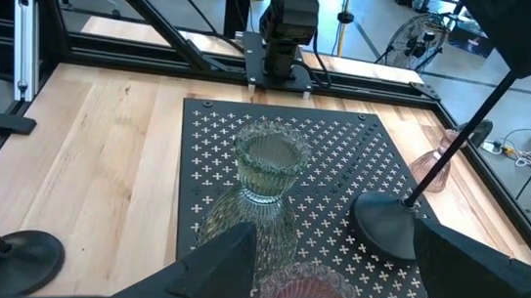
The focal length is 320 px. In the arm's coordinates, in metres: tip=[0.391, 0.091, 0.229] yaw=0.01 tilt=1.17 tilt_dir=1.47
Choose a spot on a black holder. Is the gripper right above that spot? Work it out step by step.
Black holder: pixel (31, 254)
Spot straight below the gripper: (324, 259)
Gap right in the picture ~ -0.218 m
Gap up in the picture ~ 0.093 m
Picture right, in the arm's axes = (cos(yaw), sin(yaw)) = (cos(0.01), sin(0.01)) = (1.000, 0.010)
Picture up, in the arm's axes = (-sin(yaw), cos(yaw)) = (-0.010, 1.000)
Move = gap right * picture right + gap up * picture up = -0.218 * (1.000, 0.010) + 0.093 * (-0.010, 1.000) = (-0.219, 0.091) m
Target = tip + move = (0.391, 0.091) + (-0.219, 0.091) = (0.172, 0.182) m
Length of the move = sqrt((-0.219)**2 + 0.091**2) = 0.237 m
Lined up (within 0.02 m)? 0.237 >= 0.02, so no
